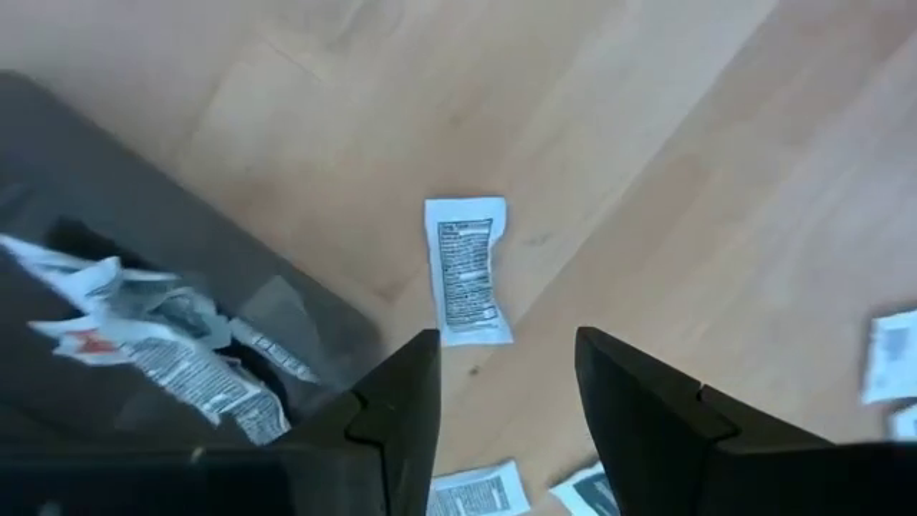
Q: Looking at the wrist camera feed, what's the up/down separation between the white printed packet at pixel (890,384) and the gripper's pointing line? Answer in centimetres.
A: down 6.9
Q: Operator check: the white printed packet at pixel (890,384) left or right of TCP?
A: right
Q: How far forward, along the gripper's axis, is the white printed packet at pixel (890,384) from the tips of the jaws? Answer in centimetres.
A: 8.3
